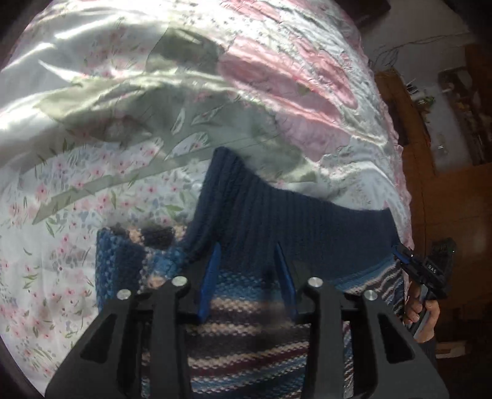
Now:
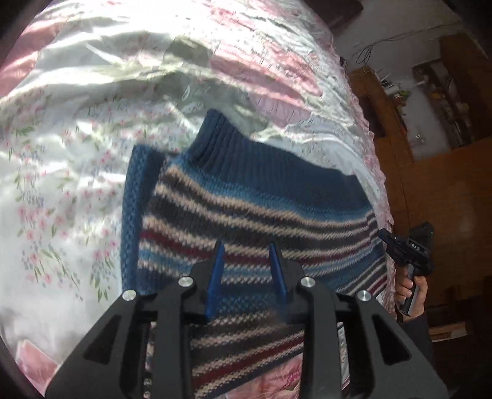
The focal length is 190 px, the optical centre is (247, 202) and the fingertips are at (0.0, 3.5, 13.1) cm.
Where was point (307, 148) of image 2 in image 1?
[343, 186]
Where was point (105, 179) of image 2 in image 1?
[71, 276]
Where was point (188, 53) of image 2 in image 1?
[186, 52]
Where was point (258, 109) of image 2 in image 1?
[289, 138]
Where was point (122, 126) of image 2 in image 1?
[80, 192]
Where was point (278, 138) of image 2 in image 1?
[312, 180]
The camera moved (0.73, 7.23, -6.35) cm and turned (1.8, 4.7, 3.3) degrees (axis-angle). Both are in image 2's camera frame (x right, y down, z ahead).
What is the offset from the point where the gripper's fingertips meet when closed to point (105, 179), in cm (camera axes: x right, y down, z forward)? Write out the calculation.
Match in image 1: (71, 276)
Lens distortion: too large to triangulate
Depth ≈ 12.3 cm
Right of the camera ≈ -11.7 cm
Down from the camera ≈ -1.8 cm
From the fingertips = (right, down, depth) - fingertips = (-11.7, -1.8, 12.3) - (0.0, 3.5, 13.1) = (-11.7, -5.3, -0.8) cm
Between the fingers? no
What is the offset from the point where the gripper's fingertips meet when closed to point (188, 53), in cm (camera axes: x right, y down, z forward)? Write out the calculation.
Match in image 1: (186, 52)
Lens distortion: too large to triangulate
Depth ≈ 18.6 cm
Right of the camera ≈ -7.9 cm
Down from the camera ≈ -20.0 cm
From the fingertips = (right, down, depth) - fingertips = (-7.9, -20.0, 18.6) - (0.0, 3.5, 13.1) = (-7.9, -23.5, 5.5) cm
Between the fingers? no
